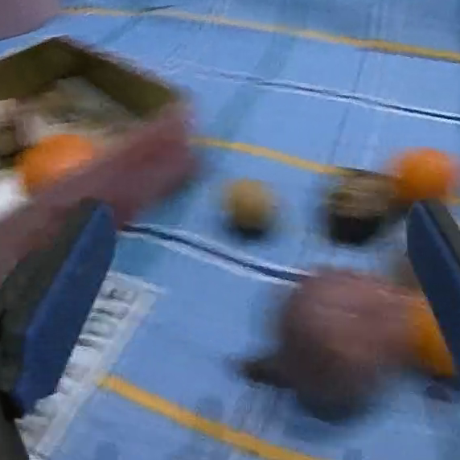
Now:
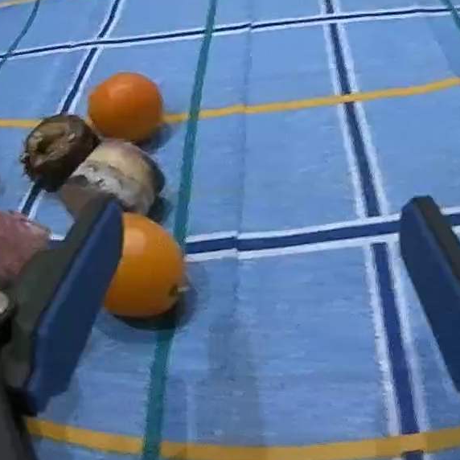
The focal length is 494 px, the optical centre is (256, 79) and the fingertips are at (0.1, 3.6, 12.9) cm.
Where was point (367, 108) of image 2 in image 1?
out of view
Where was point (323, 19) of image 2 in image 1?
out of view
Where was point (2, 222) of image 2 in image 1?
[367, 286]
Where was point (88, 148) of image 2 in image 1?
[401, 211]
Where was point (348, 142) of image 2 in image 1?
out of view
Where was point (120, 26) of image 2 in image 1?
[384, 90]
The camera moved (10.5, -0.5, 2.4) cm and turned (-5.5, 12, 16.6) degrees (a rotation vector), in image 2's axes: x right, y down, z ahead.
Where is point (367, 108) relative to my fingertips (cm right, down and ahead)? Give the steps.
Match in image 1: out of view, so can't triangulate
Depth by eye ≈ 22.4 cm
Right of the camera = (x - centre x) * depth / focal length = (367 - 256) * 22.4 / 494 = 5.0 cm
Down from the camera = (y - centre y) * depth / focal length = (108 - 79) * 22.4 / 494 = 1.3 cm
From the fingertips = (right, down, depth) - fingertips = (5.0, 1.3, 22.4) - (0.1, 3.6, 12.9) = (4.9, -2.3, 9.5) cm
Between the fingers? no
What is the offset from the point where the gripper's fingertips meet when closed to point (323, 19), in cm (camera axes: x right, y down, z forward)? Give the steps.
Match in image 1: out of view, so can't triangulate
Depth by eye ≈ 29.5 cm
Right of the camera = (x - centre x) * depth / focal length = (323 - 256) * 29.5 / 494 = 4.0 cm
Down from the camera = (y - centre y) * depth / focal length = (19 - 79) * 29.5 / 494 = -3.6 cm
From the fingertips = (right, down, depth) - fingertips = (4.0, -3.6, 29.5) - (0.1, 3.6, 12.9) = (3.9, -7.2, 16.6) cm
Between the fingers? no
